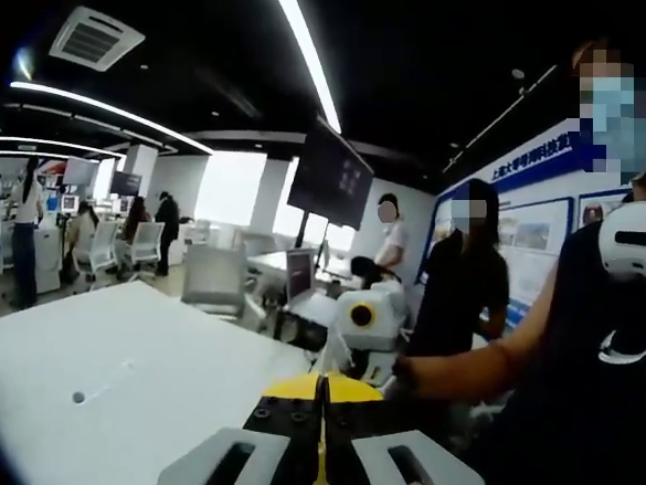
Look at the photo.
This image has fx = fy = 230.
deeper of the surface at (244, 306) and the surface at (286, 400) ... the surface at (244, 306)
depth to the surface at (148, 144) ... 4.16 m
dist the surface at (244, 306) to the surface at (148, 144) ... 5.46 m
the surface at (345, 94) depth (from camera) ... 2.33 m
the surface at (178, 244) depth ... 3.50 m
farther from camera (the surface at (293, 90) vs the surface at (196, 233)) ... the surface at (196, 233)
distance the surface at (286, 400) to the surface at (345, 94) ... 2.90 m
